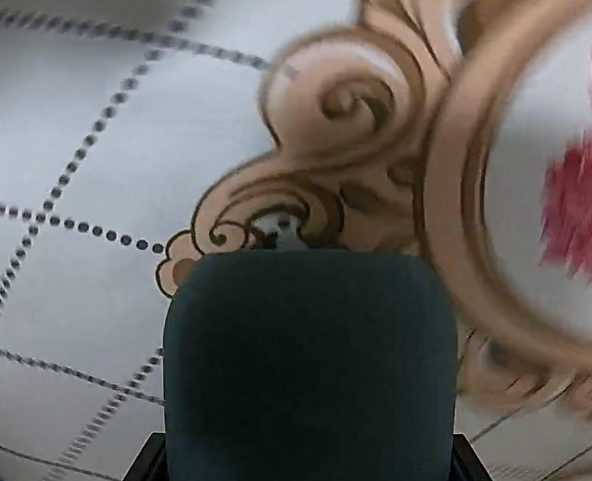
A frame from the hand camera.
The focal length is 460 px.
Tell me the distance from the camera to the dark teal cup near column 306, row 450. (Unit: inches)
2.9
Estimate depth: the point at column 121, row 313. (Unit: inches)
4.4
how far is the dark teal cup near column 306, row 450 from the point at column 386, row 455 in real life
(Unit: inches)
0.6
